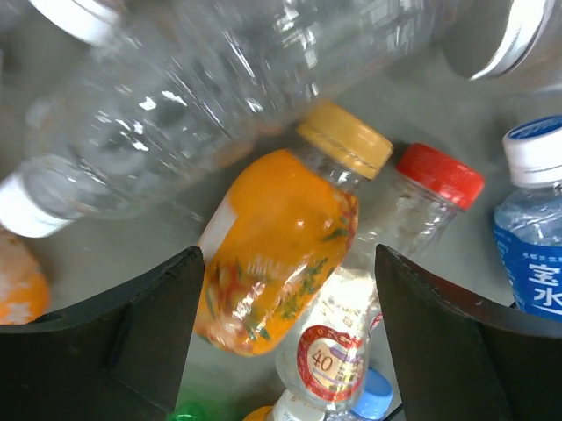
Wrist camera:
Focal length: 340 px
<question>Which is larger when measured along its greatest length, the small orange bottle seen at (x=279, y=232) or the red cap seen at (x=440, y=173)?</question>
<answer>The small orange bottle.</answer>
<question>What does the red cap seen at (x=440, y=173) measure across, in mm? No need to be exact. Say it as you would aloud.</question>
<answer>Seventeen millimetres.</answer>
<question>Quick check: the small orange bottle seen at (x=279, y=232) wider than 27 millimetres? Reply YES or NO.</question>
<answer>YES.</answer>
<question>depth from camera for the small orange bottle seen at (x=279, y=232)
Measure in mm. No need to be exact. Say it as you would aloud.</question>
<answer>One hundred thirty-four millimetres.</answer>
